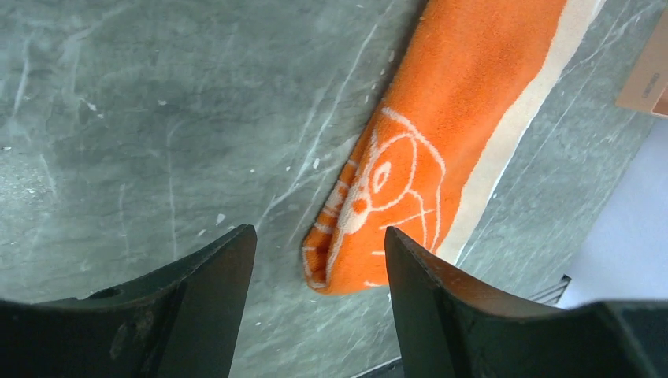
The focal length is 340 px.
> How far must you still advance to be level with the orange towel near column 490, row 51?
13.5 cm.
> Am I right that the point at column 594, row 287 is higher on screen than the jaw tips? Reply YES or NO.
NO.
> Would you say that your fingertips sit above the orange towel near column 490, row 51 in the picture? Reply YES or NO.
NO.
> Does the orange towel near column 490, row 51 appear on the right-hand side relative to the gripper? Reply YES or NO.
YES
